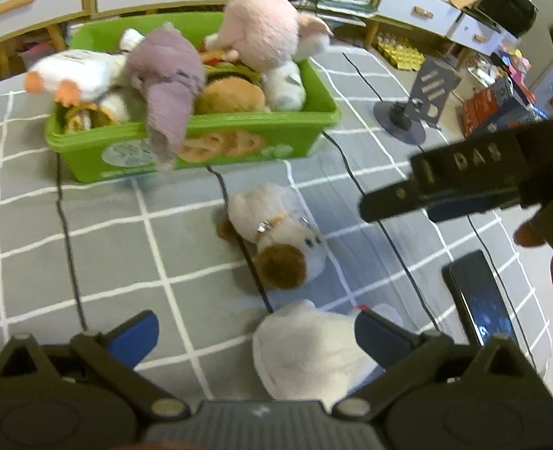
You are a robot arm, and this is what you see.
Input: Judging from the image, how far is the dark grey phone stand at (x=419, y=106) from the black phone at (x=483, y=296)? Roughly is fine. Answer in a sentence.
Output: The dark grey phone stand at (x=419, y=106) and the black phone at (x=483, y=296) are 24 cm apart.
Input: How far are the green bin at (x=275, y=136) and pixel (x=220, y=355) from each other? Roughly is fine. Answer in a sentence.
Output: Measured in 3D, the distance from the green bin at (x=275, y=136) to pixel (x=220, y=355) is 19 cm.
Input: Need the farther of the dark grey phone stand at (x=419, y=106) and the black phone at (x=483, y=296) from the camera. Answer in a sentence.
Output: Seen from the camera, of the dark grey phone stand at (x=419, y=106) and the black phone at (x=483, y=296) the further one is the dark grey phone stand.
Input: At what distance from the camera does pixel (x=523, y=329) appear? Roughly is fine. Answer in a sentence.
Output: Relative to the camera, pixel (x=523, y=329) sits at a depth of 29 cm.
